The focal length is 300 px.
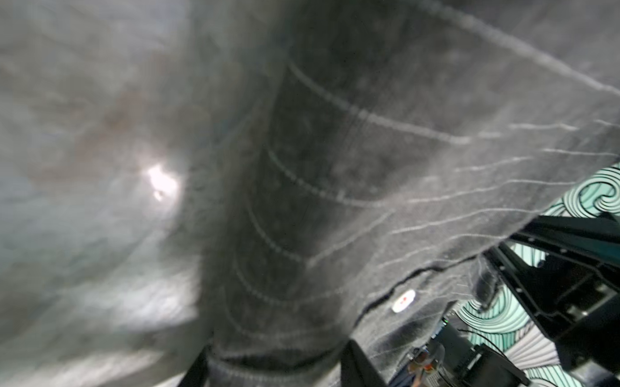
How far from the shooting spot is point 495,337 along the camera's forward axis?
2.738ft

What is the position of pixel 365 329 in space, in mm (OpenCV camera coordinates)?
(21, 50, 125)

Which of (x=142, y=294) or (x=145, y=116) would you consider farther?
(x=142, y=294)

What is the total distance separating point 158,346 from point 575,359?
0.759 feet

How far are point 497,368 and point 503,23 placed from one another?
2.036 ft

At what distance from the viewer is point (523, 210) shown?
0.141 m

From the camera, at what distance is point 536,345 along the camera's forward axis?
78.1cm

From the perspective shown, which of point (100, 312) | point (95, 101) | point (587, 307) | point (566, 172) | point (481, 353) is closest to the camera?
point (95, 101)

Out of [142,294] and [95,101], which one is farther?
[142,294]

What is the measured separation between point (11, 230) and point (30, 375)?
34mm

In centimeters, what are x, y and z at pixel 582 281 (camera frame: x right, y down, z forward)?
(15.8, 4.7, 19.7)

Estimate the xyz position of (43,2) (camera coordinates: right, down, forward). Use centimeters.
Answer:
(-2.9, -2.0, 2.9)

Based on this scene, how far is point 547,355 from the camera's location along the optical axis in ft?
2.521

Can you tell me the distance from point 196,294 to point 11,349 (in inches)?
1.36

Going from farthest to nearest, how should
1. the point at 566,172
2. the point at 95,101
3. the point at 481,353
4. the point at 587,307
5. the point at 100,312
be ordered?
the point at 481,353
the point at 587,307
the point at 566,172
the point at 100,312
the point at 95,101

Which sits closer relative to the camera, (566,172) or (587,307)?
(566,172)

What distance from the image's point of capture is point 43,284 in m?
0.046

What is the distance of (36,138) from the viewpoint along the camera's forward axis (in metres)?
0.034

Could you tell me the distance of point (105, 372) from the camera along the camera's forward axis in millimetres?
67

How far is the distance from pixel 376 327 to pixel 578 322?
0.461 ft

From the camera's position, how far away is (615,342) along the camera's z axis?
7.34 inches

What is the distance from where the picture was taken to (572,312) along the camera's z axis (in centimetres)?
20.0

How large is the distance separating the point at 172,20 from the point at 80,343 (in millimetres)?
61
